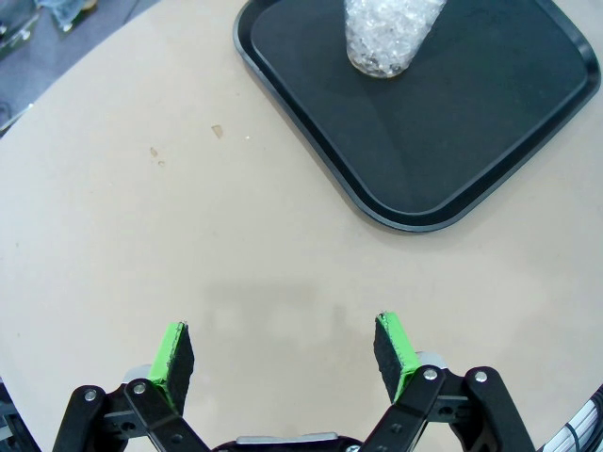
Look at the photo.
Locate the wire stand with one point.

Not in view.

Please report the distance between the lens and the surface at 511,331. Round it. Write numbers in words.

Twenty-three centimetres.

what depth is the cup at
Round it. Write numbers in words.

Nineteen centimetres.

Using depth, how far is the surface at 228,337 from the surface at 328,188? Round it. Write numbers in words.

Thirteen centimetres.

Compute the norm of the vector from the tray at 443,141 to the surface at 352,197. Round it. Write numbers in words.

Nine centimetres.

